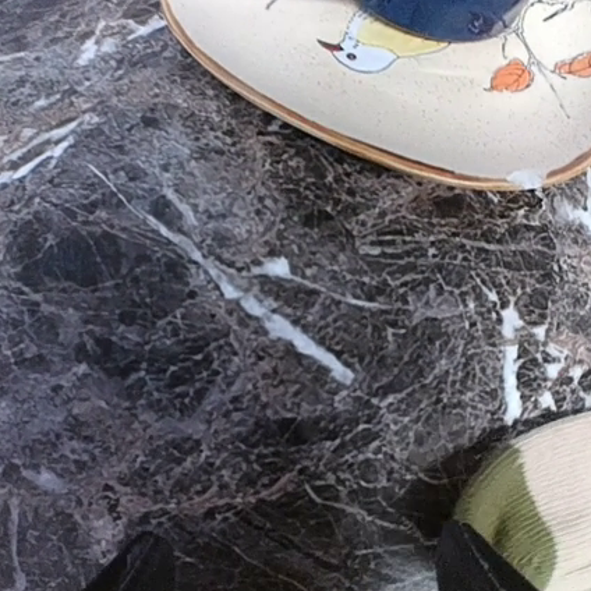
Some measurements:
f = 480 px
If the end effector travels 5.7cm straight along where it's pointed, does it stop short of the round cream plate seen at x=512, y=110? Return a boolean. true
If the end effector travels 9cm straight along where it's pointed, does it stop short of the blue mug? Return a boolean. true
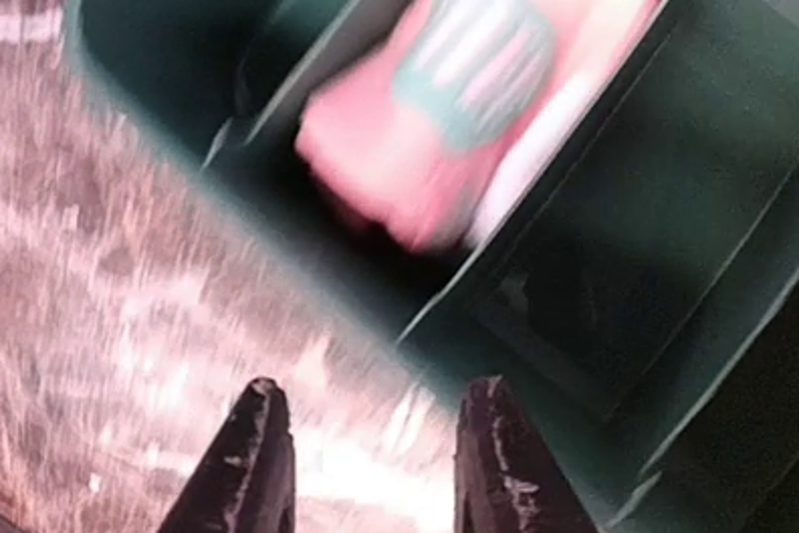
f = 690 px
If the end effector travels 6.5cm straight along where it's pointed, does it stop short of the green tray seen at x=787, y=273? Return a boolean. false
